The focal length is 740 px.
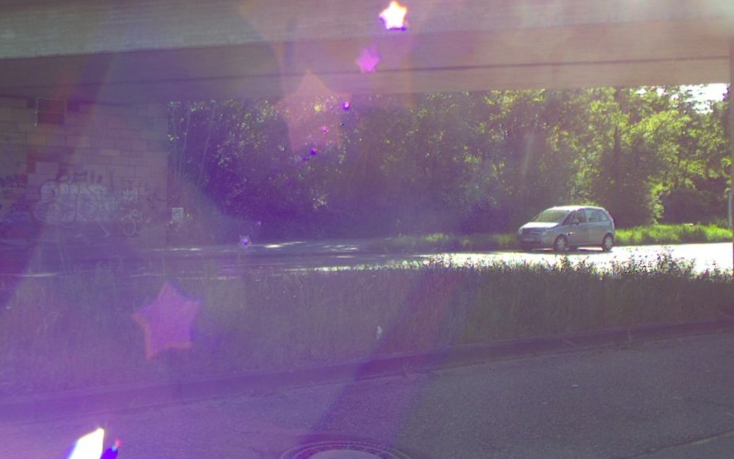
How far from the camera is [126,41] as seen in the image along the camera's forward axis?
15238 mm

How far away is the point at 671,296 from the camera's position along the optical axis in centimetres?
941

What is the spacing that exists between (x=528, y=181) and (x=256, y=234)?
19.5m

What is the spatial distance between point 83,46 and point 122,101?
26.1 ft

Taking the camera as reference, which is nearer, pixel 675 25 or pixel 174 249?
pixel 675 25

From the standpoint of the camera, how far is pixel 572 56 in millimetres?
17438

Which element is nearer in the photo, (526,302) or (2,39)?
(526,302)

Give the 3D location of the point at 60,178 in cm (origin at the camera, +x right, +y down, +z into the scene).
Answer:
(-950, -153, 2209)

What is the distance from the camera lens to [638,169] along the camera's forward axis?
150 ft

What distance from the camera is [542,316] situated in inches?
312

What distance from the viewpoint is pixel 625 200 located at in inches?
1813

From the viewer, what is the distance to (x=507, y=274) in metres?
9.32

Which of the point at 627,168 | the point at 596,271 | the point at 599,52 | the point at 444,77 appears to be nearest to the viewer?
the point at 596,271

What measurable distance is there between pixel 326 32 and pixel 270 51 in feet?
6.84

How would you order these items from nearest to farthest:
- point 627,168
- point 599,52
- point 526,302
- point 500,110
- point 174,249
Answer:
point 526,302, point 599,52, point 174,249, point 500,110, point 627,168

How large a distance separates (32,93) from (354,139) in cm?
1973

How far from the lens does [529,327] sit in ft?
25.3

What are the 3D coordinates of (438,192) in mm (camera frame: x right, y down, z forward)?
(3303, -1721, 35979)

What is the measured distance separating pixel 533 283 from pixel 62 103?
1789 centimetres

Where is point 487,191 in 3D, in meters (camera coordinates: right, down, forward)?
(5.93, -1.84, 38.26)

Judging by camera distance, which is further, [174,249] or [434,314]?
[174,249]

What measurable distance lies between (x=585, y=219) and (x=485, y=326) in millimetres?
22349

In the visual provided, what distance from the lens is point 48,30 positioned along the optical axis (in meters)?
15.5
